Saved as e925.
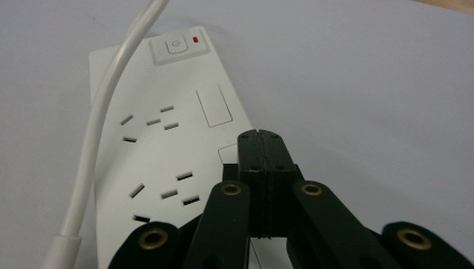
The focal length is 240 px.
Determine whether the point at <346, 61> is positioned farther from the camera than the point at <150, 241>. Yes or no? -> Yes.
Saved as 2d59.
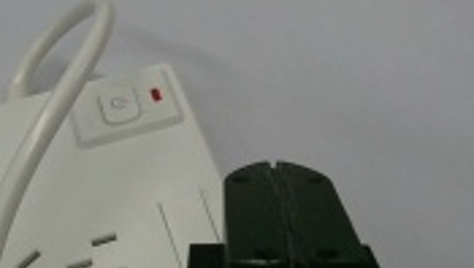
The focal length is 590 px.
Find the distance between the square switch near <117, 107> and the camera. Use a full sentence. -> The square switch near <117, 107> sits 8.3 in from the camera.
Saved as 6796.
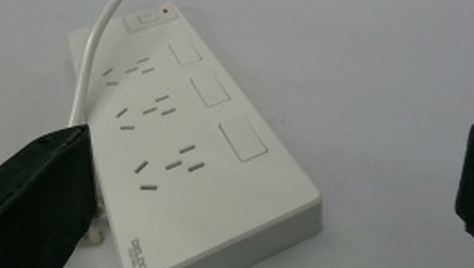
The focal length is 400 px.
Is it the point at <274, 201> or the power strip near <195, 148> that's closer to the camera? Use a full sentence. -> From the camera's viewpoint, the closer of the point at <274, 201> and the power strip near <195, 148> is the point at <274, 201>.
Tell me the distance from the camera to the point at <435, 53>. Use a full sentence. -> From the lens, the point at <435, 53> is about 10.4 in away.
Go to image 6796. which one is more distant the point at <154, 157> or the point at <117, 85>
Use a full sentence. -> Between the point at <154, 157> and the point at <117, 85>, the more distant from the lens is the point at <117, 85>.
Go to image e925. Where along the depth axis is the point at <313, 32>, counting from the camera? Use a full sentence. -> Measured from the camera, the point at <313, 32> is 8.4 in away.
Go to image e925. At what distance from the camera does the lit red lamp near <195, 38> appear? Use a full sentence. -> The lit red lamp near <195, 38> is at a depth of 6.7 in.
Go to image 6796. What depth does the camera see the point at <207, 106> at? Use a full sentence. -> The range from the camera to the point at <207, 106> is 8.4 in.
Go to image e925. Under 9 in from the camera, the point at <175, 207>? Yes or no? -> Yes.
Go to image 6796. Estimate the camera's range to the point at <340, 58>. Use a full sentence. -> From the lens, the point at <340, 58> is about 10.7 in away.
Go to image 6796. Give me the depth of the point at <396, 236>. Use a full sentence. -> The camera is separated from the point at <396, 236> by 7.0 in.
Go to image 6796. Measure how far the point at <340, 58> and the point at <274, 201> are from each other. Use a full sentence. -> The direct distance between the point at <340, 58> and the point at <274, 201> works out to 5.6 in.
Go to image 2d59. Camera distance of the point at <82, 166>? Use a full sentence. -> In camera coordinates, the point at <82, 166> has a depth of 7.7 in.
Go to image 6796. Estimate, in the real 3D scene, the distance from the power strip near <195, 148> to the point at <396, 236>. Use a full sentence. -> As the crow flies, the power strip near <195, 148> to the point at <396, 236> is 3.9 in.
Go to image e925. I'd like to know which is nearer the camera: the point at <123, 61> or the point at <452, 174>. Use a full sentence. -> Between the point at <123, 61> and the point at <452, 174>, the one that comes first in depth is the point at <123, 61>.
